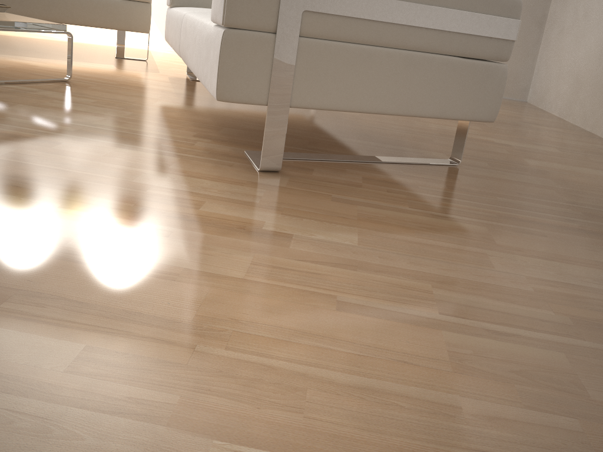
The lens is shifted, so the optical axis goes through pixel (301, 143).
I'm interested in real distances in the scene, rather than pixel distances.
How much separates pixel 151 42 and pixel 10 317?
13.1 feet

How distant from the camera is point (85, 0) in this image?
306 cm

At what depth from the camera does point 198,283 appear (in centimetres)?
81

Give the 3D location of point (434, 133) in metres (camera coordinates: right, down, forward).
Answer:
(0.60, -0.05, 2.32)

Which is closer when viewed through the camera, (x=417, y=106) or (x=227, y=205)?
(x=227, y=205)

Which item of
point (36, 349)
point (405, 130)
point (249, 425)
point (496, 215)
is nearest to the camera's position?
point (249, 425)

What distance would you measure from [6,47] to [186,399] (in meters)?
3.12

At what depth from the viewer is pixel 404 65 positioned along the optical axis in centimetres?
146

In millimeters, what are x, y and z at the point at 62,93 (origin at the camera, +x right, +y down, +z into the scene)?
(-952, -201, 2056)

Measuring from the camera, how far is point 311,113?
2365 mm

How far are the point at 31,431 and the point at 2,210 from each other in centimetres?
57

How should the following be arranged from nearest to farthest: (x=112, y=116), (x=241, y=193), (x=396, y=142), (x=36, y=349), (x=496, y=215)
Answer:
(x=36, y=349)
(x=241, y=193)
(x=496, y=215)
(x=112, y=116)
(x=396, y=142)

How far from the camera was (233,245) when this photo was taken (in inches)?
37.8

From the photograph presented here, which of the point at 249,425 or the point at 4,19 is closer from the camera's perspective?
the point at 249,425

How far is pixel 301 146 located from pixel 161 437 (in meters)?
1.28

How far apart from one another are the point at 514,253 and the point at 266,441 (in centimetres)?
76

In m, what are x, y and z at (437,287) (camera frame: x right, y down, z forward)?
(0.24, 0.25, 0.91)

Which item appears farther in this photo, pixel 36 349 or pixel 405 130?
pixel 405 130

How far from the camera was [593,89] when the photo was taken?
3.07 meters

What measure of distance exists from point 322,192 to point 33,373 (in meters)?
0.83

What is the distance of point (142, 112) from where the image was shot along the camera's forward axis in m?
1.93

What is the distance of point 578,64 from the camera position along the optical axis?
131 inches

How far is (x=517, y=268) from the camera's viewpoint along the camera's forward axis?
3.40 ft
